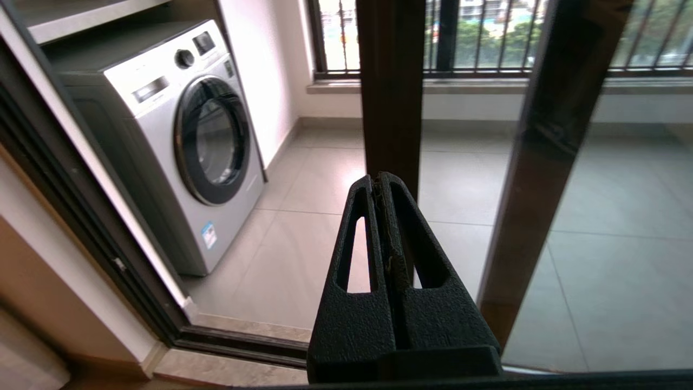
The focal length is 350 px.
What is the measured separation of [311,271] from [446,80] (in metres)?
1.30

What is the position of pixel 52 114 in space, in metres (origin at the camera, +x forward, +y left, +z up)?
(0.724, 0.612, 0.174)

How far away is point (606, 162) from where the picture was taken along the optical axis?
5.524ft

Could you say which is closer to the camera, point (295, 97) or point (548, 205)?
point (548, 205)

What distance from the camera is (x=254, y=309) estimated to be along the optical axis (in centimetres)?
130.0

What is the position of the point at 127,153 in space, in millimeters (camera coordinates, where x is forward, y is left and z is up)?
(1052, 661, 134)

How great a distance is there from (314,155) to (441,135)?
28.49 inches

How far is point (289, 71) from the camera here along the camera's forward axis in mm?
1989

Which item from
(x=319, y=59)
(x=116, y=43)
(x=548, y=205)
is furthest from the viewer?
(x=319, y=59)

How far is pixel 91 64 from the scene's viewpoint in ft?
3.00

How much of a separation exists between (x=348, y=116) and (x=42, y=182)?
5.369ft

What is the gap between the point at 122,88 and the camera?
3.006ft

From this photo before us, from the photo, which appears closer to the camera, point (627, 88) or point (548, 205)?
point (548, 205)

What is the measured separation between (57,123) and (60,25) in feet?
1.41

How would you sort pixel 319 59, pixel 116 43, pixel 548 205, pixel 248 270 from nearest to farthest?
pixel 548 205
pixel 116 43
pixel 248 270
pixel 319 59

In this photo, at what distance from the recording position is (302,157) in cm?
192.1

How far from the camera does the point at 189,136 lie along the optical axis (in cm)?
114.5

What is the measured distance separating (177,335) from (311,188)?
33.92 inches

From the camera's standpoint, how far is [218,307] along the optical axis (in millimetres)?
1319

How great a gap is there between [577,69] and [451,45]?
1638mm

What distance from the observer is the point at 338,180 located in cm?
177.0

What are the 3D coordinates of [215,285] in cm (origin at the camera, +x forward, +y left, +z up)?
(139.3, 52.0, -35.0)

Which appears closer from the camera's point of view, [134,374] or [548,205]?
[548,205]
